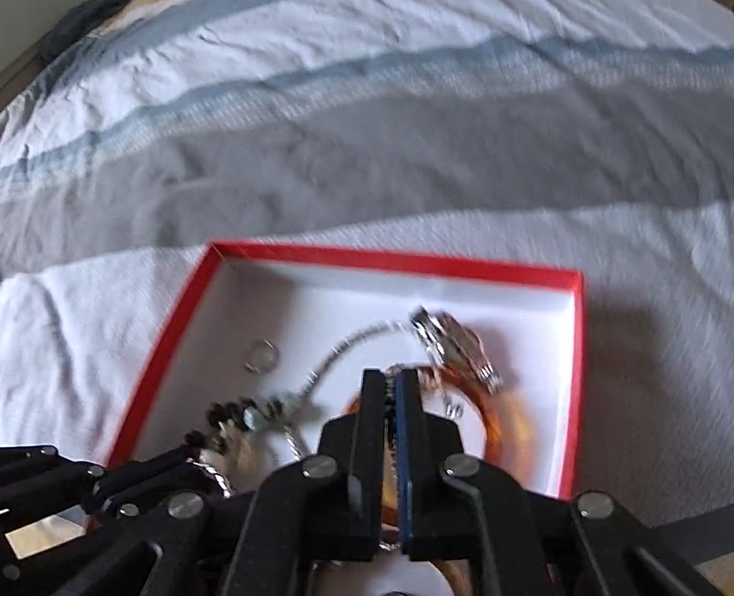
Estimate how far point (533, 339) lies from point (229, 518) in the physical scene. The estimated distance from point (533, 339) to point (229, 518) is 16.9 centimeters.
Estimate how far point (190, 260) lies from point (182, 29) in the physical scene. The estimated distance from point (190, 260) to point (182, 29) is 71.8 centimeters.
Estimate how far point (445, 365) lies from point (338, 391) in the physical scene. The estimated distance from point (445, 365) to point (338, 391) is 5.6 centimeters.
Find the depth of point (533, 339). Point (533, 339) is at a depth of 20.1 centimeters.
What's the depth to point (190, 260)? Point (190, 260) is at a depth of 28.8 centimeters.
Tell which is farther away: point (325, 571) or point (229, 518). Depth comparison of point (325, 571) and point (229, 518): the farther is point (325, 571).
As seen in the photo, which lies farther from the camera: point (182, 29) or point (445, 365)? From the camera's viewpoint, the farther of point (182, 29) and point (445, 365) is point (182, 29).
